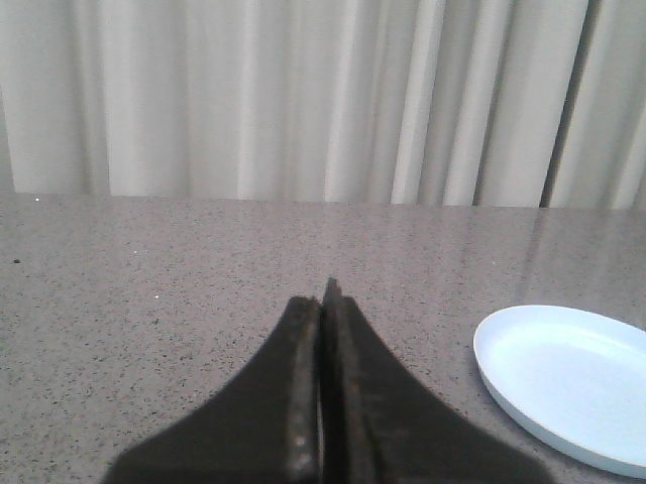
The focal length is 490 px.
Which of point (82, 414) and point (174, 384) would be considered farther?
point (174, 384)

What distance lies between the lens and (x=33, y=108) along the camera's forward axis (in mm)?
660

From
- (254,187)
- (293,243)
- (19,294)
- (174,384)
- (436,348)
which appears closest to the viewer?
(174,384)

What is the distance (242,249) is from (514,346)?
0.309 metres

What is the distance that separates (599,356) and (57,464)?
1.362 ft

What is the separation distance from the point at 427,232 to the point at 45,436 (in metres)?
0.491

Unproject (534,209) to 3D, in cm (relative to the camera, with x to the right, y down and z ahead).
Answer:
(33.5, -1.6, 79.2)

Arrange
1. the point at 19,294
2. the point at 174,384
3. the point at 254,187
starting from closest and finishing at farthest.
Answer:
1. the point at 174,384
2. the point at 19,294
3. the point at 254,187

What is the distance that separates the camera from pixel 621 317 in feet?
1.636

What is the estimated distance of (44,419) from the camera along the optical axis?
0.324 metres

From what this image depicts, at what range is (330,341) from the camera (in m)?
0.101

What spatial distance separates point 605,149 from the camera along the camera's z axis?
79.8 cm

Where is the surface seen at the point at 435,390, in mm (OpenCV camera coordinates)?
(84, 129, 374)

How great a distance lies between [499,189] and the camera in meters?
0.803

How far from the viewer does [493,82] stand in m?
0.725

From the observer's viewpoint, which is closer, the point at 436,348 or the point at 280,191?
the point at 436,348

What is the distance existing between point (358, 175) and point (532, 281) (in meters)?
0.303

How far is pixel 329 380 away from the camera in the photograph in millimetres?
94

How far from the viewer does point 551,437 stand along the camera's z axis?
1.049 feet

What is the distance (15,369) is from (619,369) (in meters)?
0.471

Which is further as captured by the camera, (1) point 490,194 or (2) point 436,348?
(1) point 490,194

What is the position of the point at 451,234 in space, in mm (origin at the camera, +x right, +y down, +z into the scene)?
(174, 20, 672)

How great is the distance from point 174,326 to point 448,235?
1.272ft
